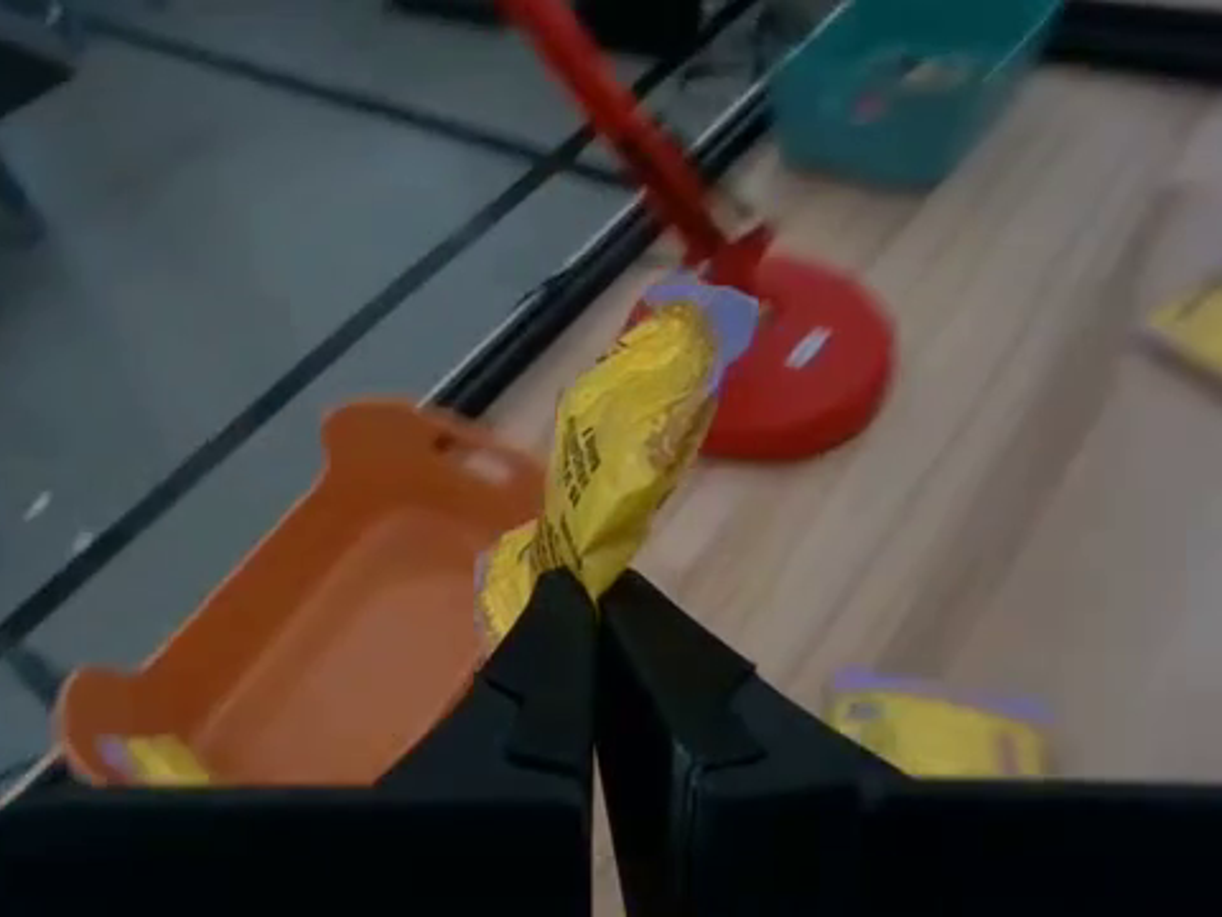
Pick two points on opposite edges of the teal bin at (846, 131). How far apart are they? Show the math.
Actual size ≈ 14.6 cm
Edge pixels: (775, 94), (1009, 94)
Size in the image = 1009 − 775 = 234 px
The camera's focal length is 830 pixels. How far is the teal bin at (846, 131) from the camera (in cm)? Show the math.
Distance from the camera = focal length × actual size ÷ size in the image = 830 × 14.6 ÷ 234 = 51.8 cm
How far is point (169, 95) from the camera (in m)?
2.85
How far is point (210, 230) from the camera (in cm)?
227.0
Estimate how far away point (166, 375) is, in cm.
192.1
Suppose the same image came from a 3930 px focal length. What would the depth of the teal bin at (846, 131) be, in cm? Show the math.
Distance from the camera = focal length × actual size ÷ size in the image = 3930 × 14.6 ÷ 234 = 245.2 cm
